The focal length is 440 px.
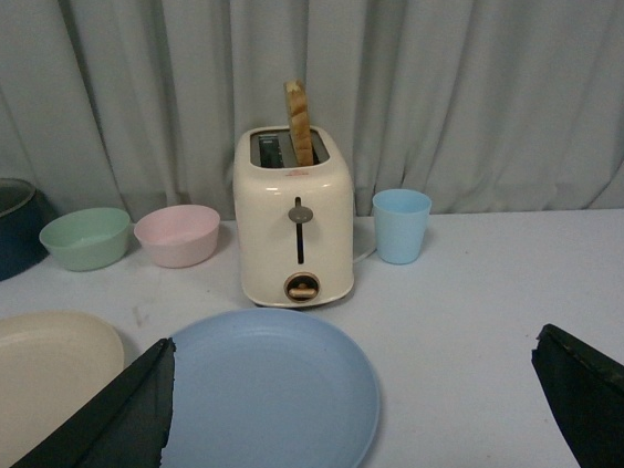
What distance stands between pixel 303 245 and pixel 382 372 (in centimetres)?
15.0

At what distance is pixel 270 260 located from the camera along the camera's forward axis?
1.549ft

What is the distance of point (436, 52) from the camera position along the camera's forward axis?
563mm

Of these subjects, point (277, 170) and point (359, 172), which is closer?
point (277, 170)

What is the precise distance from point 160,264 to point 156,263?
12 millimetres

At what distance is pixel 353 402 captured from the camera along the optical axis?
1.295ft

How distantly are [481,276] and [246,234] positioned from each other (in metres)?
0.317

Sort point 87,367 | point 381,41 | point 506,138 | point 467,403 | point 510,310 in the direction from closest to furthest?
1. point 467,403
2. point 87,367
3. point 510,310
4. point 381,41
5. point 506,138

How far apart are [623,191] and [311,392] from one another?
0.625 meters

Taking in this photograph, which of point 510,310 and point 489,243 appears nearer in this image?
point 510,310

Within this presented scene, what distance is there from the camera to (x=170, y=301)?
53.7 centimetres

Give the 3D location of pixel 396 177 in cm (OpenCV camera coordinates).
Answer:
(12.7, -8.5, 66.8)

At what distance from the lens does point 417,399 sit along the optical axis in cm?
40.2

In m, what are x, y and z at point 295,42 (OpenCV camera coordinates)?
(-0.021, -0.243, 0.562)

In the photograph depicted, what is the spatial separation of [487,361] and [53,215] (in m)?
0.651

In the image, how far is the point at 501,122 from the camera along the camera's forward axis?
2.068 ft

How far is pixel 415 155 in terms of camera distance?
648 mm

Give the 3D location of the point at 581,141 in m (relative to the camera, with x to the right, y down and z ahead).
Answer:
(0.396, -0.137, 0.655)

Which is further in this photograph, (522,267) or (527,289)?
(522,267)

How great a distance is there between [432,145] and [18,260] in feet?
1.960

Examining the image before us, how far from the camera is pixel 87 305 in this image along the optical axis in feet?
1.736

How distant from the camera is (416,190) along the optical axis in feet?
2.243

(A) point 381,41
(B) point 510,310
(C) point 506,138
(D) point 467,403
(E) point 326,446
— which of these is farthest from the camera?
(C) point 506,138
